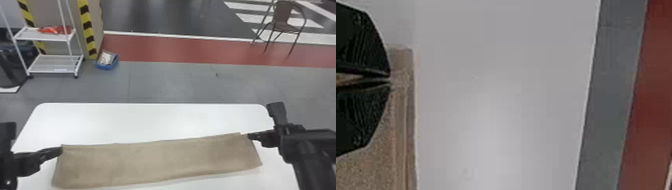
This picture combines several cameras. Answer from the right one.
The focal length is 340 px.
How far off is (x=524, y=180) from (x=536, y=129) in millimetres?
63

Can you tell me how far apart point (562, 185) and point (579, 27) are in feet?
0.699

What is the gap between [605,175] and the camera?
223.0cm

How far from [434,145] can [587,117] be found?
1.674m

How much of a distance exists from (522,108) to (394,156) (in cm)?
14.9

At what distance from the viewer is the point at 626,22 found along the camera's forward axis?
187.6cm

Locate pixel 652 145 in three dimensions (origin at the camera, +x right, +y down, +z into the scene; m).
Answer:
(1.127, 0.382, 2.575)

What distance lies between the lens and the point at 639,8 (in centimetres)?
193.0

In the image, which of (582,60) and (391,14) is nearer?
(391,14)

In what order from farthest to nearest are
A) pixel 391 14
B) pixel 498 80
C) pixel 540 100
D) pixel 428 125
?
pixel 540 100
pixel 498 80
pixel 428 125
pixel 391 14

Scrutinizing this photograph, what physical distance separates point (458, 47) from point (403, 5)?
6.0 cm

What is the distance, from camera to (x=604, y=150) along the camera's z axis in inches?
83.39

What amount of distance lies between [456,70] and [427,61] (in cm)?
3.1

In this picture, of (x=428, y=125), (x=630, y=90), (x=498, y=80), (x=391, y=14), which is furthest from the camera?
(x=630, y=90)

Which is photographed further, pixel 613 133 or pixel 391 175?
pixel 613 133

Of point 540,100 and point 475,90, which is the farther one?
point 540,100

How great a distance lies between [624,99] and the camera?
2111 mm

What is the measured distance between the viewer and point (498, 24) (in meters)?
0.311

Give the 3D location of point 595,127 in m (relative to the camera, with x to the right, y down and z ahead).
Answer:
(0.527, 0.184, 1.969)

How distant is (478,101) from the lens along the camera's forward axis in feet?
1.062

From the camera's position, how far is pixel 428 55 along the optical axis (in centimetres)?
27.6

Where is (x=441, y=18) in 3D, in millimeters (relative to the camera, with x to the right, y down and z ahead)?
(-52, -63, 273)

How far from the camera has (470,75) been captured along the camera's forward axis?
309 millimetres
